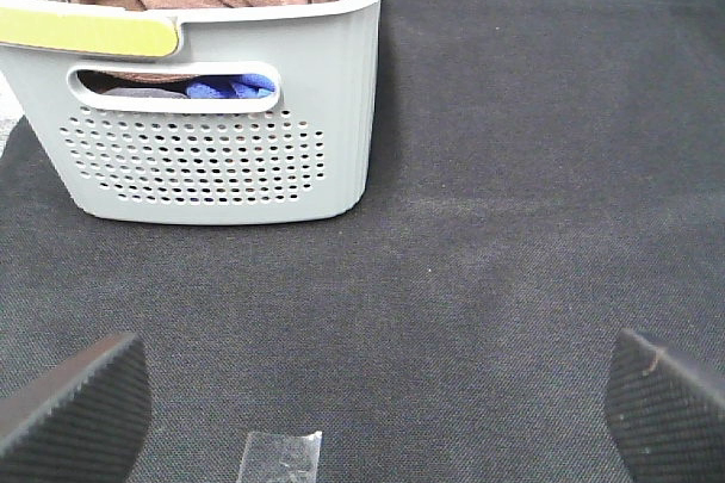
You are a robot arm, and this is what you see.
Query: What direction, left or right, puts the gripper in line with the grey perforated basket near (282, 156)?
Result: left
